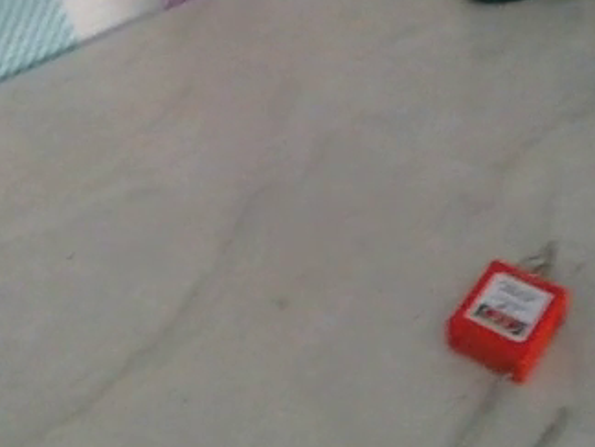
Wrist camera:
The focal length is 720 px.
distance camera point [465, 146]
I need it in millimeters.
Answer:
449 millimeters
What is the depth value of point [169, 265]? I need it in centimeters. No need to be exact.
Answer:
42 centimeters
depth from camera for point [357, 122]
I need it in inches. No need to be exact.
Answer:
19 inches
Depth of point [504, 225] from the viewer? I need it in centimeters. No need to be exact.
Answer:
40 centimeters
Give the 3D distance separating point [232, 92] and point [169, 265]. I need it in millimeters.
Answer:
165 millimeters
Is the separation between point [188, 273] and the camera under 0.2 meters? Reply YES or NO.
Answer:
NO
